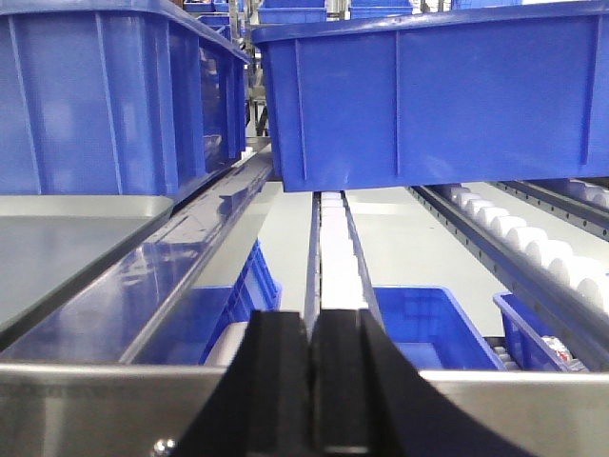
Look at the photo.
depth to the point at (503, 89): 486 millimetres
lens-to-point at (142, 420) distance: 153 millimetres
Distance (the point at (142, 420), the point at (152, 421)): 3 millimetres
